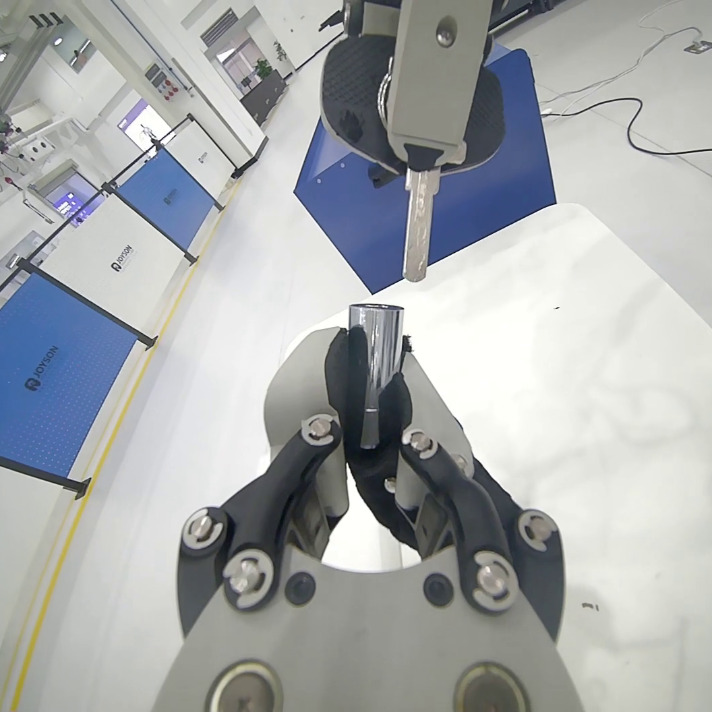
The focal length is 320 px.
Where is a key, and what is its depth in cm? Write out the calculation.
Position in the image: (419, 222)
Endpoints: (419, 281), (423, 171)
Size in the image = √((423 − 419)² + (281 − 171)²) = 110 px
True size ≈ 3.2 cm
Depth = focal length × true size ÷ size in the image = 320 × 3.2 ÷ 110 = 9.3 cm
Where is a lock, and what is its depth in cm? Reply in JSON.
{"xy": [378, 337], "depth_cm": 10.5}
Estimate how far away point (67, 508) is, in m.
2.214
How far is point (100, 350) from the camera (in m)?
2.709
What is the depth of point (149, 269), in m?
3.456
